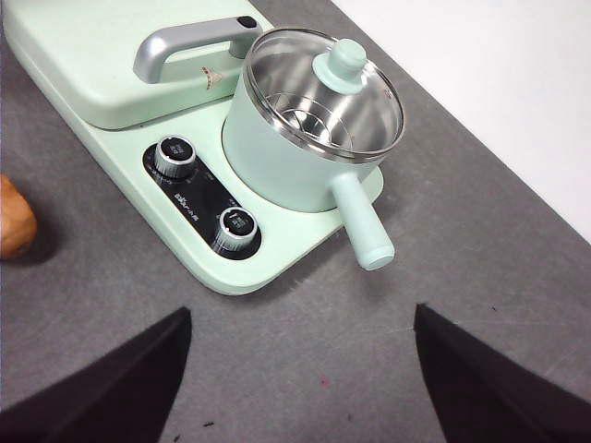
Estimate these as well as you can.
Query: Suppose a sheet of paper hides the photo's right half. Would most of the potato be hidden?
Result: No.
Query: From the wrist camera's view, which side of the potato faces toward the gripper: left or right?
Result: Right.
